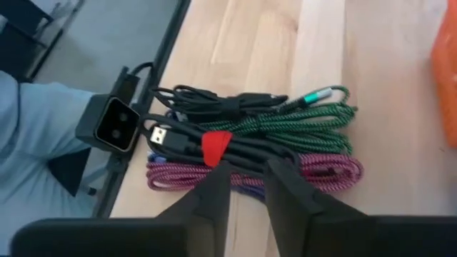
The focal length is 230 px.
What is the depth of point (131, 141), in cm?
23.1
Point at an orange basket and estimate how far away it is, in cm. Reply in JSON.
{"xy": [445, 46], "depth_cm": 17.0}
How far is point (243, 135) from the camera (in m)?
0.19
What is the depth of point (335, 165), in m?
0.16
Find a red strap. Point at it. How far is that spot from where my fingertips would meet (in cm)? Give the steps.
Where the fingertips would meet: at (249, 169), depth: about 10.9 cm
Red strap: at (215, 138), depth: about 16.3 cm
Forward = object depth - fingertip depth = 16.3 - 10.9 = 5.4 cm
Right of the fingertips: about -1.8 cm
Down from the fingertips: about -1.2 cm
Distance = sqrt(forward^2 + right^2 + down^2) = sqrt(5.4^2 + (-1.8)^2 + (-1.2)^2) = 5.8 cm
